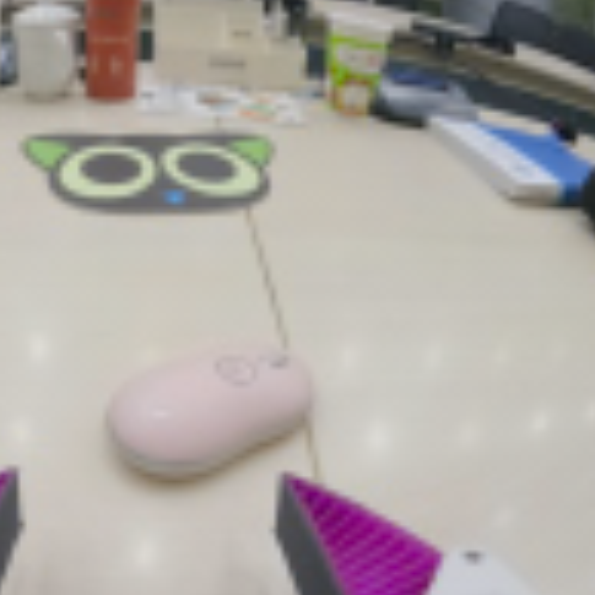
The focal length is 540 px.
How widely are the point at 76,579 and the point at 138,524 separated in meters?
0.037

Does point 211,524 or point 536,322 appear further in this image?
point 536,322

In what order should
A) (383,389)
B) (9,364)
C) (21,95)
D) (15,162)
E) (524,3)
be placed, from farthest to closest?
(524,3), (21,95), (15,162), (383,389), (9,364)

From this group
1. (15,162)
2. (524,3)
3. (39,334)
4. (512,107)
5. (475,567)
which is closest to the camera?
(475,567)

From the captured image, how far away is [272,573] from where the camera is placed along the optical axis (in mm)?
202

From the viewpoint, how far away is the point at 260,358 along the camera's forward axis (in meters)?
0.264

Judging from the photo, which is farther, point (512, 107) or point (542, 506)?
point (512, 107)

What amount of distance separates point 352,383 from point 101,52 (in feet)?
1.636

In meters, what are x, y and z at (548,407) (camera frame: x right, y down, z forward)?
(0.172, 0.071, 0.322)

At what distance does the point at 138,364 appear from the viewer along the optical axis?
0.277 m

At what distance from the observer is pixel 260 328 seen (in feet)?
1.059

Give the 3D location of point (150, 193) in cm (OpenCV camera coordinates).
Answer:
(-11.9, -8.6, 42.4)

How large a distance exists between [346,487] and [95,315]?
0.173m

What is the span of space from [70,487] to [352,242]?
0.291 m

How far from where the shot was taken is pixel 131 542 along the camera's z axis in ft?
0.645

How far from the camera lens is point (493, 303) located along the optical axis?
1.328ft

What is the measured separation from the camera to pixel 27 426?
0.744ft

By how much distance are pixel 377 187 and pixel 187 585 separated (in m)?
0.426

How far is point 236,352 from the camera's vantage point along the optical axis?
0.862 ft

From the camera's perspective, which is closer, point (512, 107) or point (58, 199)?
point (58, 199)

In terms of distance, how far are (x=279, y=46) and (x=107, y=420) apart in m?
0.673

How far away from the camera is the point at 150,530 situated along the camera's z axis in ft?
0.668

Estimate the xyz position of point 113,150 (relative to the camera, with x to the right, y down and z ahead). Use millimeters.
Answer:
(-172, -143, 481)
